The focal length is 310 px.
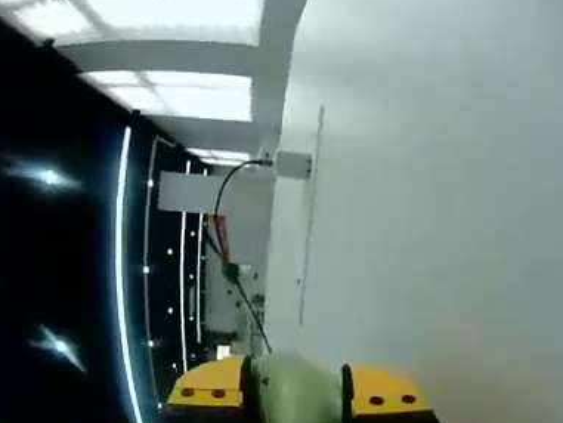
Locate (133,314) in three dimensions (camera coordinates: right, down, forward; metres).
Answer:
(-2.365, 1.597, 4.373)

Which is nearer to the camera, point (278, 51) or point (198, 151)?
point (278, 51)

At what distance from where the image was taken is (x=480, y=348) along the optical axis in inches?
3.35

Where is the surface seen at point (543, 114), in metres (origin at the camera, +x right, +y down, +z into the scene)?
(0.077, -0.030, 0.066)

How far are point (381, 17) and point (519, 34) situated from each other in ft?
0.515

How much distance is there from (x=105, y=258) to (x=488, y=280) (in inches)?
177.49

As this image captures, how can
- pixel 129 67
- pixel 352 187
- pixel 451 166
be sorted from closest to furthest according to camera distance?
pixel 451 166 < pixel 352 187 < pixel 129 67

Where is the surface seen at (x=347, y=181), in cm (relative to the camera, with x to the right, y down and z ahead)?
(5.7, -2.6, 26.2)

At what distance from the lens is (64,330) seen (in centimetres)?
277.9

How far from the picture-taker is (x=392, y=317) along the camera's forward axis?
0.158 metres

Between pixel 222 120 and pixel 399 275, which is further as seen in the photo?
pixel 222 120

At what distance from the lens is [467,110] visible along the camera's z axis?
0.105m

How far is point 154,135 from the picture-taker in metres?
5.358

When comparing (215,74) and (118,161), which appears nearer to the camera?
(215,74)

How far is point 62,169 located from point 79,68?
117.7 cm

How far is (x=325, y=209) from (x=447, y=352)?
0.756 feet

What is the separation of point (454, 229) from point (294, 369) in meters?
0.081

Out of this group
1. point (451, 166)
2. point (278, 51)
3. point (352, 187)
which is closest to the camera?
point (451, 166)

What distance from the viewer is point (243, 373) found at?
0.300 ft

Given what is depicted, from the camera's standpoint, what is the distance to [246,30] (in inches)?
73.32

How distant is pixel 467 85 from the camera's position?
10.4 cm

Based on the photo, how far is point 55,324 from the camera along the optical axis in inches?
104.27

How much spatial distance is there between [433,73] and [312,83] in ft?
1.241
